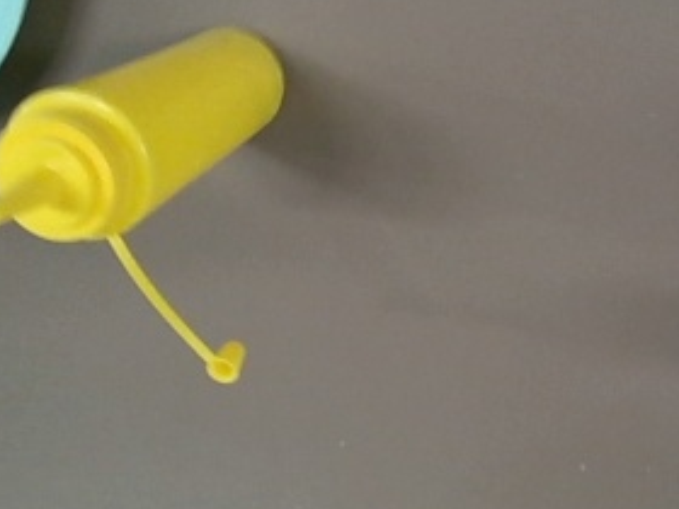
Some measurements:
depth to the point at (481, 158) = 16 inches
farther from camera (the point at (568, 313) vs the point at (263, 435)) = the point at (263, 435)
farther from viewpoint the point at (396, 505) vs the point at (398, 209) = the point at (396, 505)
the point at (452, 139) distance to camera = 16 inches
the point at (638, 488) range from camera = 18 inches
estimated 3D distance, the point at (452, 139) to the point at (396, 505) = 8 inches
